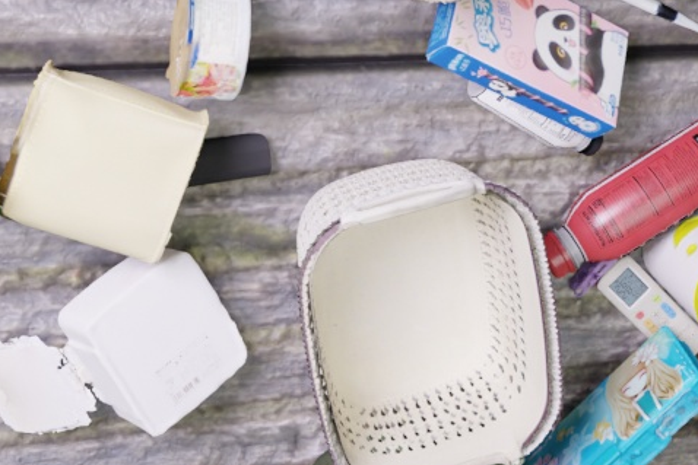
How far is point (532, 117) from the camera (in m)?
1.016
